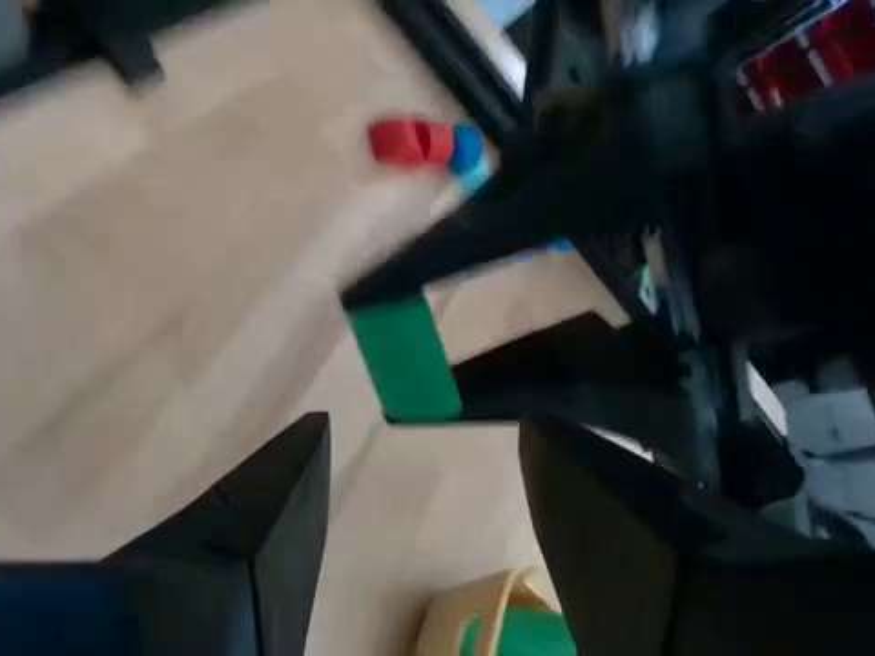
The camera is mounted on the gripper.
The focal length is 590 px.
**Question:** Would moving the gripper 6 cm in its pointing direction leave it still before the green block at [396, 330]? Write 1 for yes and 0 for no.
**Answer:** 0

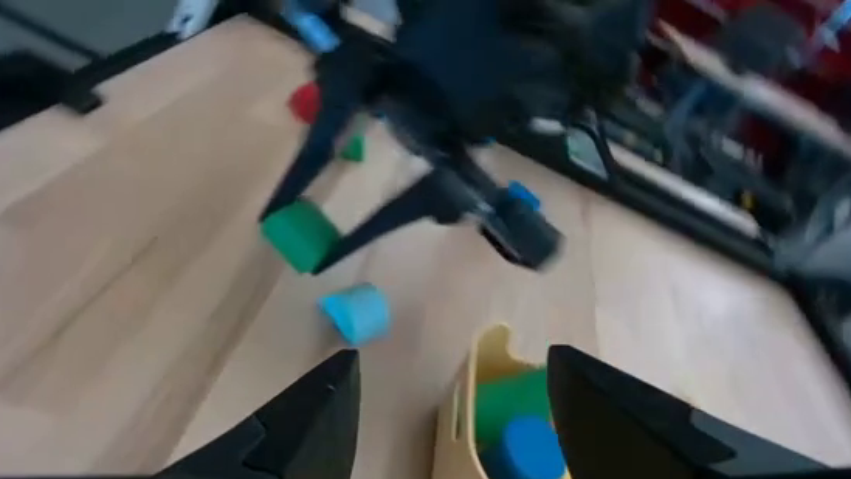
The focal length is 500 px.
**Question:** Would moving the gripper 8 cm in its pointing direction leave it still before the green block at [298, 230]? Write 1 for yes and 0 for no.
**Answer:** 1

